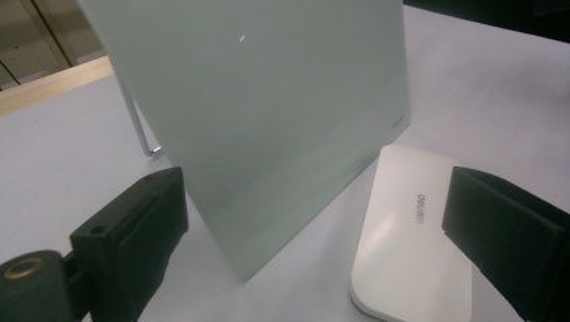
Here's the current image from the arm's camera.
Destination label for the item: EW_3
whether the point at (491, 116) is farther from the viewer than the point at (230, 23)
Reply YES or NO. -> YES
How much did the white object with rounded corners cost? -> I can't tell its price from the photo.
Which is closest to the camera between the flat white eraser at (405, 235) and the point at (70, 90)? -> The flat white eraser at (405, 235)
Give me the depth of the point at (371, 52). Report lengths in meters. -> 0.218m
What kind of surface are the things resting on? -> A plain, pale tabletop
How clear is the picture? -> The picture is rather soft and grainy, with dull lighting.
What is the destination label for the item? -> The destination label is EW_3.
